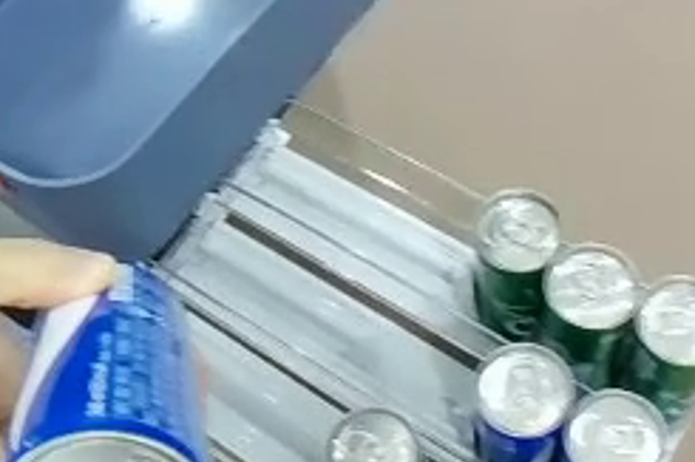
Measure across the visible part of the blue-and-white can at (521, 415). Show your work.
Actual size ≈ 4.7 cm
Edges: (474, 399), (560, 429)
Size in pixels = √((560 − 474)² + (429 − 399)²) = 91 px
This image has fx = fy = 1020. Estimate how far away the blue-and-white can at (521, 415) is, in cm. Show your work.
Distance = focal length × actual size / size in pixels = 1020 × 4.7 / 91 = 52.7 cm
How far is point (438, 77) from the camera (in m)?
0.78
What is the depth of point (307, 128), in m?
0.78
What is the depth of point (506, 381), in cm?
52.5
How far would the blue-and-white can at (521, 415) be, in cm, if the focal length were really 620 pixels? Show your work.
Distance = focal length × actual size / size in pixels = 620 × 4.7 / 91 = 32.0 cm
